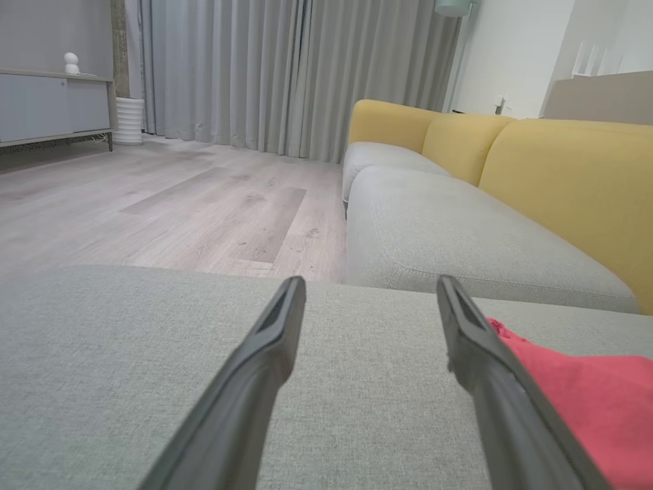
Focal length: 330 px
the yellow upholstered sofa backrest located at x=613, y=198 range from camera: 73.4 cm
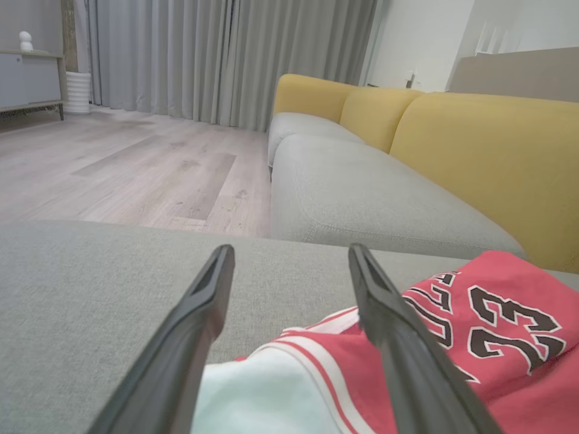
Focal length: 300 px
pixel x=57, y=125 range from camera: 223.8 cm
